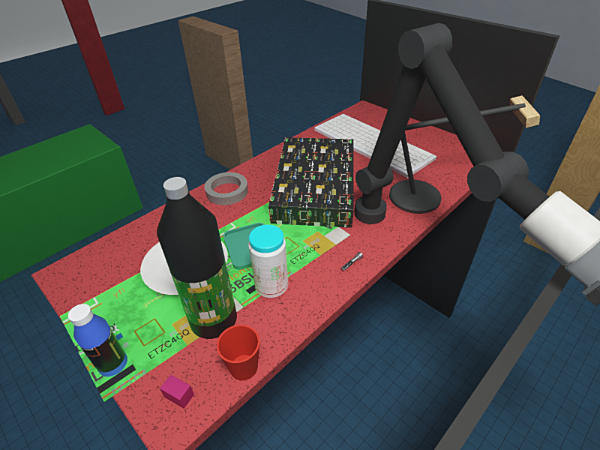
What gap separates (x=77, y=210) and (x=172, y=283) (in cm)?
144.5

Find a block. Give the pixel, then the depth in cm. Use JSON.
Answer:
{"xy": [177, 391], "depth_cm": 61.6}

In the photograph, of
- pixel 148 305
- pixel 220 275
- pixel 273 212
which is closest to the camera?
pixel 220 275

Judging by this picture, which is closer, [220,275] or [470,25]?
[220,275]

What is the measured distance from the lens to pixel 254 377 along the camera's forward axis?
66.3cm

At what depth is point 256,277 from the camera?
0.750 m

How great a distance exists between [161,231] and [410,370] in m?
1.231

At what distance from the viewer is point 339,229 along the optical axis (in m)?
0.923

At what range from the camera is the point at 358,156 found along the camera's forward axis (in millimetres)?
1152

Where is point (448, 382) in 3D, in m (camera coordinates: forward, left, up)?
(1.459, -0.541, -0.574)

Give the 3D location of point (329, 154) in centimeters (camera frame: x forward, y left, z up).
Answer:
(105.7, -7.8, 18.5)

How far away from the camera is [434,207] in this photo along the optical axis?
3.132ft

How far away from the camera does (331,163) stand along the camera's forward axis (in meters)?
1.028

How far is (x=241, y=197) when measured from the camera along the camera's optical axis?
101.1 cm

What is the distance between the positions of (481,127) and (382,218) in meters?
0.380

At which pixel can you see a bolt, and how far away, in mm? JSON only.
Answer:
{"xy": [352, 261], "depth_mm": 835}

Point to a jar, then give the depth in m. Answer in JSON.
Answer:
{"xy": [268, 260], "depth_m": 0.706}

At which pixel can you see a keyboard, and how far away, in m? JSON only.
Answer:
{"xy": [368, 140], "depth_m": 1.183}

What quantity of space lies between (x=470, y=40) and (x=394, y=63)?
24.9 cm

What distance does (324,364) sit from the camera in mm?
1525

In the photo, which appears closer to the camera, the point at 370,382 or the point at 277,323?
the point at 277,323
